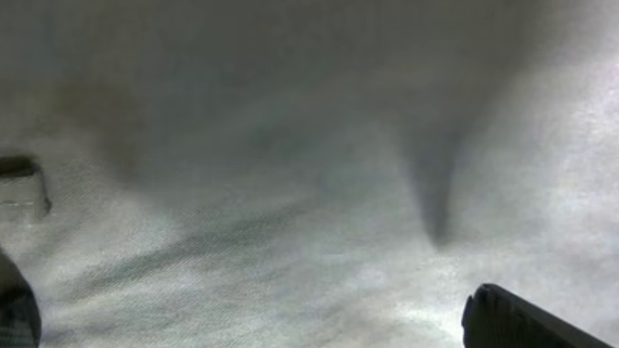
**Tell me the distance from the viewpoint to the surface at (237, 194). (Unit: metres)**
0.097 m

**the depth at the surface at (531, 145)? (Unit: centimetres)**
12.0 cm

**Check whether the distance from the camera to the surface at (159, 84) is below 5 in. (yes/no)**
yes

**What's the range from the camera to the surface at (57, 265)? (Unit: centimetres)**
9.0 cm

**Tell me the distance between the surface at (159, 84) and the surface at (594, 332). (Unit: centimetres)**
16.6 cm

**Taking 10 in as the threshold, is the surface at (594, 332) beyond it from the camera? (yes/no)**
no

